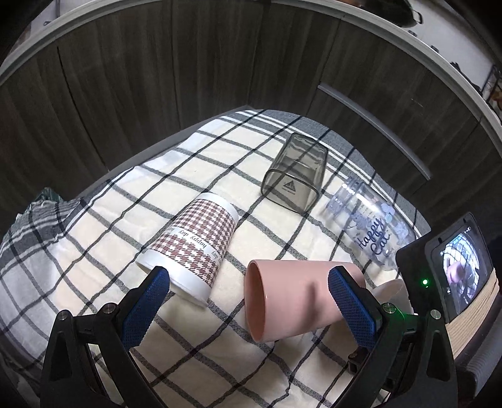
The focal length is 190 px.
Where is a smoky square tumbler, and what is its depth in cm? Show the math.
Pixel: (295, 176)
Edges: (273, 160), (321, 185)
Apparent span = √((321 - 273)² + (185 - 160)²) = 54 px
Actual span ≈ 6.2 cm
Distance from the camera = focal length · actual span / apparent span = 190 · 6.2 / 54 = 21.8 cm
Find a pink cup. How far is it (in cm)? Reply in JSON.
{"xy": [292, 301], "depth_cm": 12.7}
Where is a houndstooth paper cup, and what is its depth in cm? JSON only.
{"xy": [194, 248], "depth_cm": 14.5}
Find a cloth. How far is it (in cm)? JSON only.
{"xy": [110, 226], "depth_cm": 20.0}
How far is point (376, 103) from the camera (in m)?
0.513
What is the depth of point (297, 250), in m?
0.223
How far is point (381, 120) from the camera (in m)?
0.542
